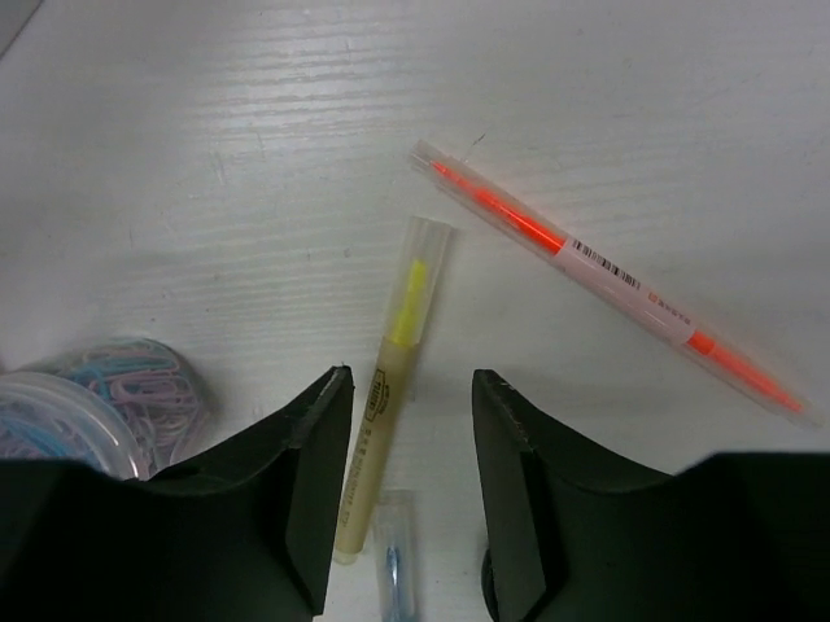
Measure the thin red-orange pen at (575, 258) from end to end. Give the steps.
True size ≈ 15.6 cm
Edge pixels: (414, 149), (818, 423)
Size in pixels = √((818 − 414)² + (423 − 149)²) = 488 px
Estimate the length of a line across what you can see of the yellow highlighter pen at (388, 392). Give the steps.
True size ≈ 1.1 cm
Edge pixels: (370, 388), (403, 396)
Size in pixels = √((403 − 370)² + (396 − 388)²) = 34 px
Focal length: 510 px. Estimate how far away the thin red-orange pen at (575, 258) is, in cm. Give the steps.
Depth = focal length × true size / size in pixels = 510 × 15.6 / 488 = 16.3 cm
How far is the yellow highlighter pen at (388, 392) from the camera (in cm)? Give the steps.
Depth = focal length × true size / size in pixels = 510 × 1.1 / 34 = 16.5 cm
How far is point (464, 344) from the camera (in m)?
0.16
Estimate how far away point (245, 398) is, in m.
0.17
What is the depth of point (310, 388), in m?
0.12
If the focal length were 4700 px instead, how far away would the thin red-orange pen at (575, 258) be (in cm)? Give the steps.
Depth = focal length × true size / size in pixels = 4700 × 15.6 / 488 = 150.2 cm
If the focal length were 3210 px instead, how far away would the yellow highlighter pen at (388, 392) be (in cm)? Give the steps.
Depth = focal length × true size / size in pixels = 3210 × 1.1 / 34 = 103.9 cm
